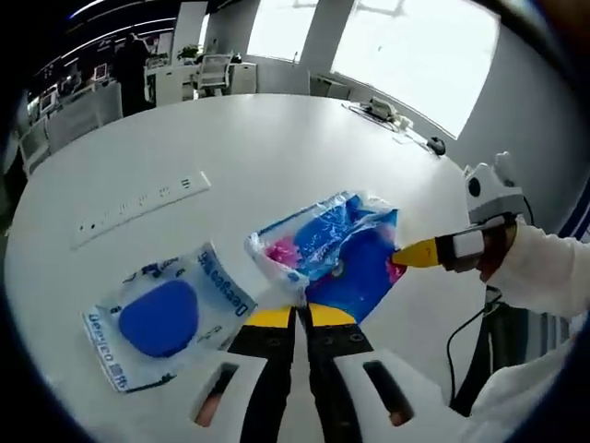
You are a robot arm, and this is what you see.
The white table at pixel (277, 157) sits 0.417 m from the camera.
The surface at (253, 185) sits 0.335 m from the camera.
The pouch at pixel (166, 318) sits 0.147 m from the camera.
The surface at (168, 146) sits 0.357 m from the camera.
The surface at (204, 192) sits 0.293 m from the camera.
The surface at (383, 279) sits 0.161 m from the camera.
